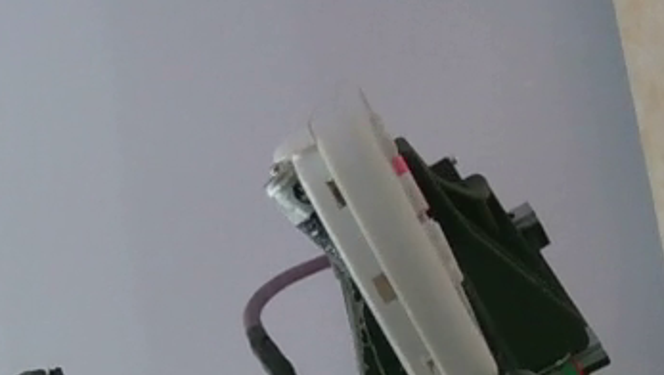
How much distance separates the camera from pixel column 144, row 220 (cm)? approximately 75.3cm
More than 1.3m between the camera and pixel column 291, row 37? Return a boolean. false
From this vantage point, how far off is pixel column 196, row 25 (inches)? approximately 31.2in
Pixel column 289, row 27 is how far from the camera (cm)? approximately 79.6cm
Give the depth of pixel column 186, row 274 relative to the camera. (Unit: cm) approximately 74.5cm
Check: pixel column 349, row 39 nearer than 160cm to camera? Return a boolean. true
